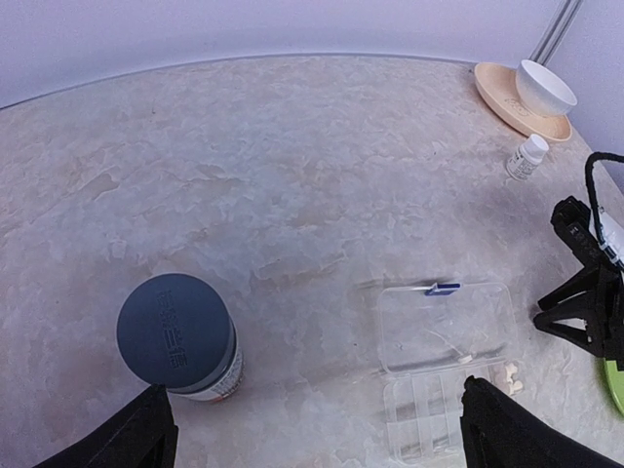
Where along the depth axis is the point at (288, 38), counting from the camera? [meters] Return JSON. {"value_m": 0.457}
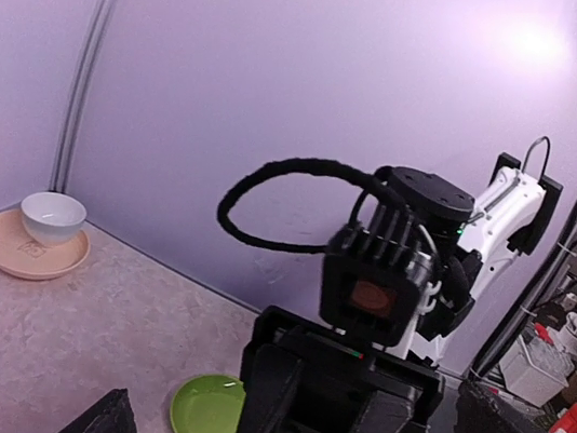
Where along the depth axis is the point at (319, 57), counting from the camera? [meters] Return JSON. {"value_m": 0.615}
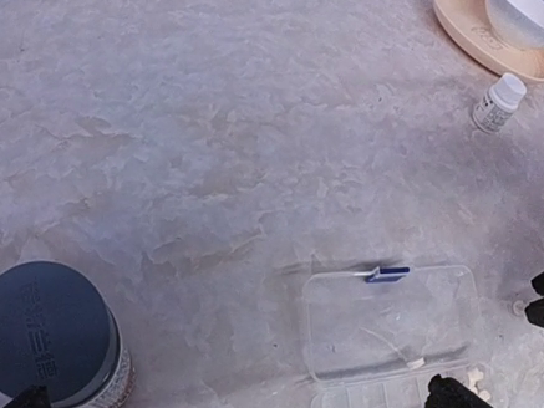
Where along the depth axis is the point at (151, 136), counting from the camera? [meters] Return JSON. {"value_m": 0.313}
